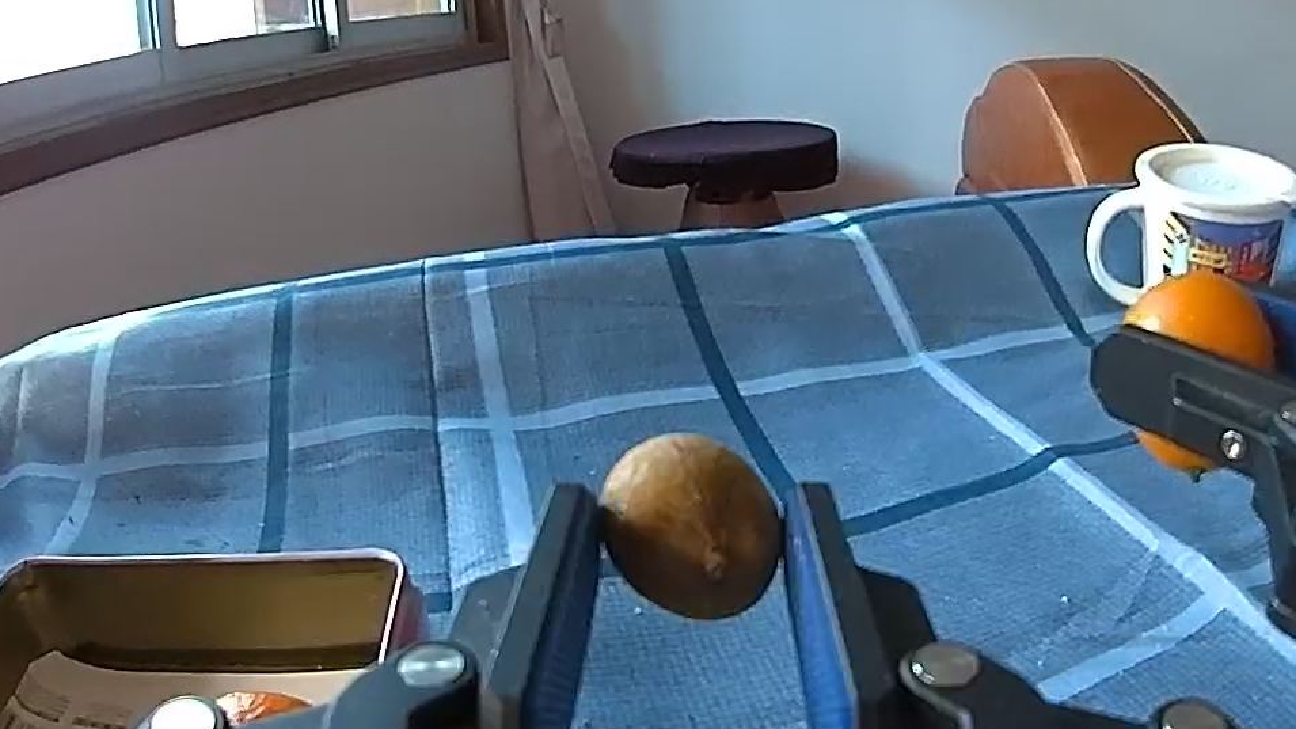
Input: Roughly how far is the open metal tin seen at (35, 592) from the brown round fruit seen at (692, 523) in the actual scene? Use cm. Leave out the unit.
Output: 23.7
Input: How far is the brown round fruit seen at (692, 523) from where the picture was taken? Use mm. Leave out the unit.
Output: 112
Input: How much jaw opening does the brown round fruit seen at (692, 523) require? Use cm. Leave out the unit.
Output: 2.5
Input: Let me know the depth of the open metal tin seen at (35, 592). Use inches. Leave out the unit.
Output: 7.7
